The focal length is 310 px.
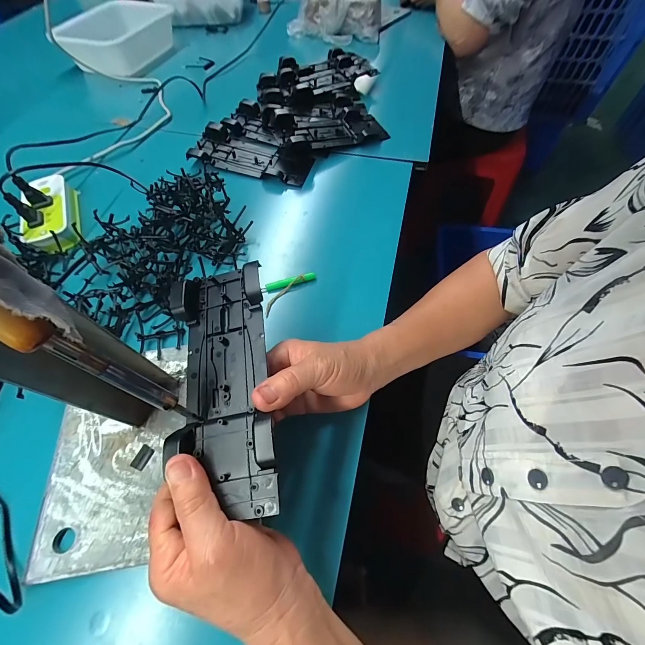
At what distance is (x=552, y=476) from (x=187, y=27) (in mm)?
1145

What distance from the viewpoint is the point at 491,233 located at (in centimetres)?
100.8

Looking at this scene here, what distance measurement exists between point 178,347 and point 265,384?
0.17 m

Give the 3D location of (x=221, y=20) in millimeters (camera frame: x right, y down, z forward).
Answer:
(-254, -763, 771)

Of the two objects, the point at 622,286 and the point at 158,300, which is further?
the point at 158,300

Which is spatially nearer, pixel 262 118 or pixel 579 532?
pixel 579 532

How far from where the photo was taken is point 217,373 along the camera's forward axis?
24.3 centimetres

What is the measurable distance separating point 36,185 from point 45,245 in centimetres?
12.3

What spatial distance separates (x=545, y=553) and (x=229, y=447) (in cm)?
21.5

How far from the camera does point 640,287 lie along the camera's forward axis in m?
0.19

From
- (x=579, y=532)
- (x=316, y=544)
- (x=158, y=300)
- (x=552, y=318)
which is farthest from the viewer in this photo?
(x=158, y=300)

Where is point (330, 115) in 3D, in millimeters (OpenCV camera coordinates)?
(14, -371, 549)

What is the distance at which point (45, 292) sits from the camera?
0.16m

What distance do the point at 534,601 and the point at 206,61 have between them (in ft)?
3.24

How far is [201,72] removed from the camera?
26.29 inches

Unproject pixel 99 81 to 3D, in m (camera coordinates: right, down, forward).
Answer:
(-0.476, -0.515, 0.652)

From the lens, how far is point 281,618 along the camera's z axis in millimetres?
178

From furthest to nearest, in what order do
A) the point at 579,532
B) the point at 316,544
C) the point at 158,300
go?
the point at 158,300 > the point at 316,544 > the point at 579,532

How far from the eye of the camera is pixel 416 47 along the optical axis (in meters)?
0.81

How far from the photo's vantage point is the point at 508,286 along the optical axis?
1.016ft

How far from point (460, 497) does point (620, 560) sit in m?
0.18

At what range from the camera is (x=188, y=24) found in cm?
78.4
